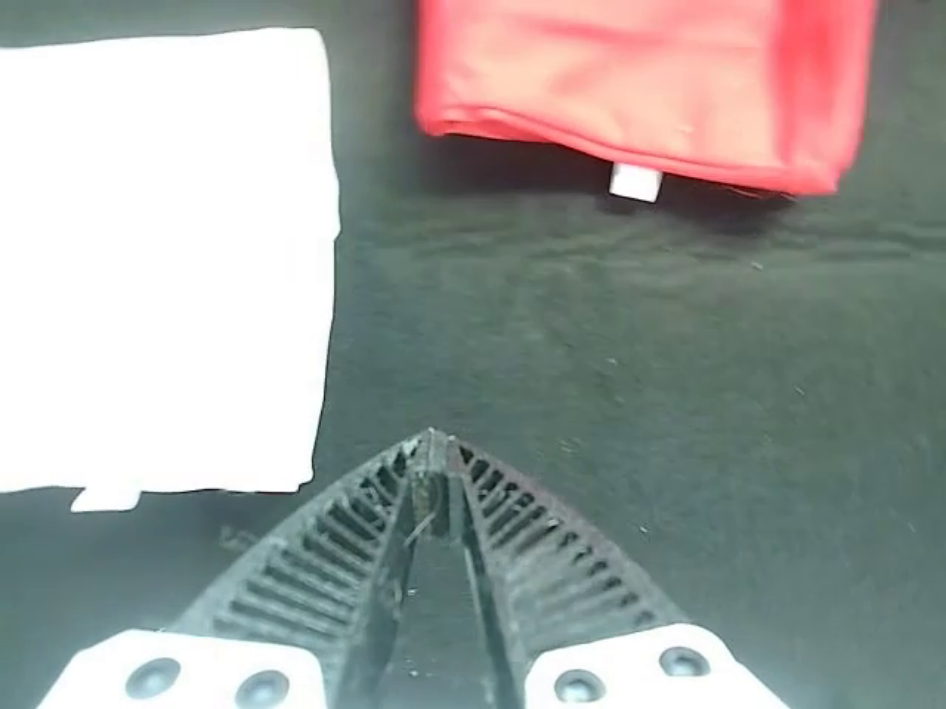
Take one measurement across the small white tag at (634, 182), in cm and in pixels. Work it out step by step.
Physical size ≈ 2.0 cm
Opposite edges: (611, 177), (659, 188)
Apparent size = sqrt((659 - 611)^2 + (188 - 177)^2) = 49 px
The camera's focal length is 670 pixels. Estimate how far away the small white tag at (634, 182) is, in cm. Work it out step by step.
Distance = focal length * physical size / apparent size = 670 * 2.0 / 49 = 27.3 cm
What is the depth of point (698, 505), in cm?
24.9
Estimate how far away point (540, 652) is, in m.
0.080
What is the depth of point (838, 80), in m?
0.237
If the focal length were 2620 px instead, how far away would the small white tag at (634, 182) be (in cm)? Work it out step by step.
Distance = focal length * physical size / apparent size = 2620 * 2.0 / 49 = 106.9 cm
